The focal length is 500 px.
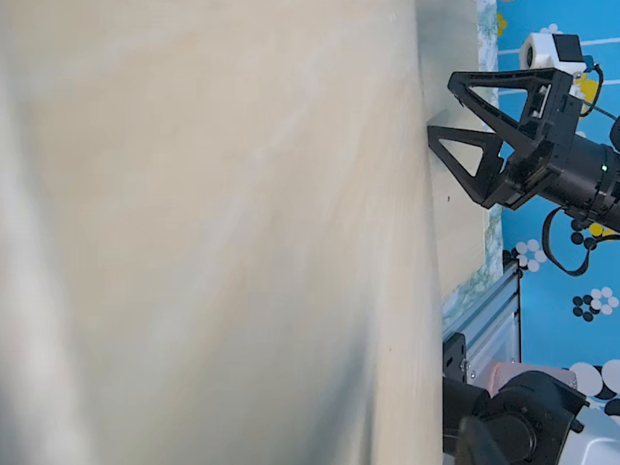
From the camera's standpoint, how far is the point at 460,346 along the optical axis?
1.961 feet

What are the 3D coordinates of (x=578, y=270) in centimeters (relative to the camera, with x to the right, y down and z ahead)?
(38.5, 4.9, 68.7)

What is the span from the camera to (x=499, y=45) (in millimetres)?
703

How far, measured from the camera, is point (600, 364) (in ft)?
2.363

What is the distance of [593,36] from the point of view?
0.622 metres

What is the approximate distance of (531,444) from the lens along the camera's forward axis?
0.424m

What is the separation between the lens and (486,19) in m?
0.609

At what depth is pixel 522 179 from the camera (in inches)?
15.01

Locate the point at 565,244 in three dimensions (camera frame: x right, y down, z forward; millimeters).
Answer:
(380, 14, 710)

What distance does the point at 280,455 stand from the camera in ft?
0.742

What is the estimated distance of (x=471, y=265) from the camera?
2.054 feet
